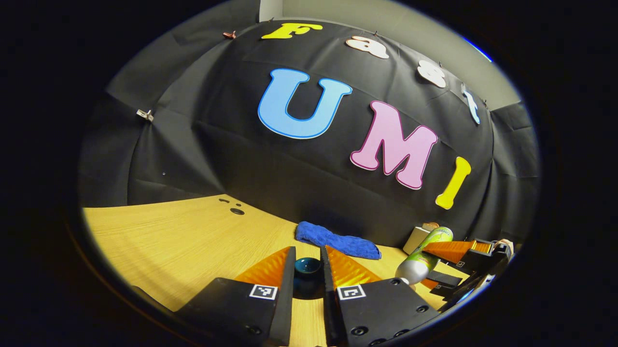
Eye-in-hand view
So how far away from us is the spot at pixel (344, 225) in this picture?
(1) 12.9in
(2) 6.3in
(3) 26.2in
3
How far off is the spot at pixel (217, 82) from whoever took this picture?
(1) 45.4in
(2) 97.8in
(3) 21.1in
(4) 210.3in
3
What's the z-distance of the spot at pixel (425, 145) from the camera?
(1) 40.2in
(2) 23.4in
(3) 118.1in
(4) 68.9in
2
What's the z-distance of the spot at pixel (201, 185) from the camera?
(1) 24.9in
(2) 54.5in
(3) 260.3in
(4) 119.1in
1
